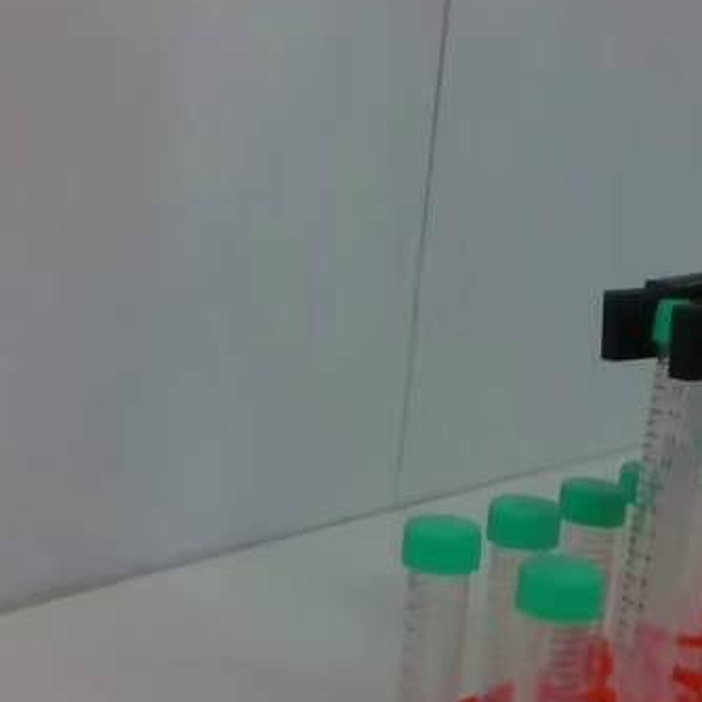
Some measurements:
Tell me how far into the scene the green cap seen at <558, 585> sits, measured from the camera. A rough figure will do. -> About 31 cm
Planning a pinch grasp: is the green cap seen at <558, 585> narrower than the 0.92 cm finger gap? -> Nope
